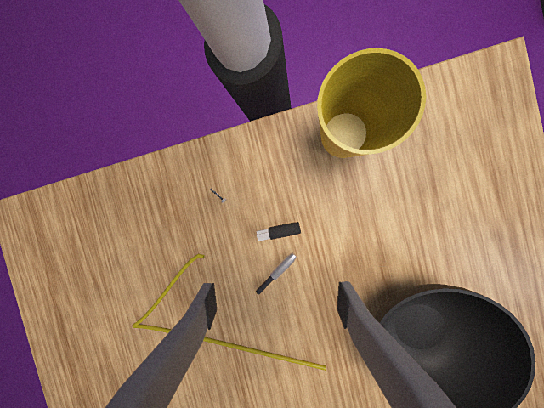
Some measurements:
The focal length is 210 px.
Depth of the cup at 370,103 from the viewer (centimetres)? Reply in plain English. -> It's roughly 19.8 cm from the lens.
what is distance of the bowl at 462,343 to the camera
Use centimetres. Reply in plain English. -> About 22.3 cm from the camera.
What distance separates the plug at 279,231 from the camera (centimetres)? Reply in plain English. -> Looks like 23.9 cm.
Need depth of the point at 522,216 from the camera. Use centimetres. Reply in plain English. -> 21.5 cm.
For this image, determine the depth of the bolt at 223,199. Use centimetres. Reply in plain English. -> It's roughly 25.4 cm from the lens.
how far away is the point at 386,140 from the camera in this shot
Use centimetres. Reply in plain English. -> Approximately 17.0 cm.
